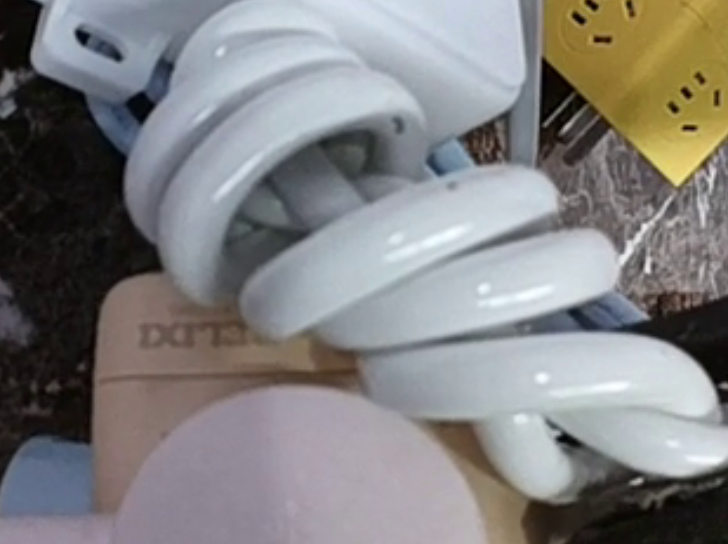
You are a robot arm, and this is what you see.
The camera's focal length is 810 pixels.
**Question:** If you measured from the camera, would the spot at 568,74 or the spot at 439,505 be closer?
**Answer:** spot at 439,505

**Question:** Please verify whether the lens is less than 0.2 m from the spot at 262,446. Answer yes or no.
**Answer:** Yes

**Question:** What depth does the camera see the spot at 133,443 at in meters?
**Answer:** 0.084

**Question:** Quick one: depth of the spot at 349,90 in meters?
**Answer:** 0.078

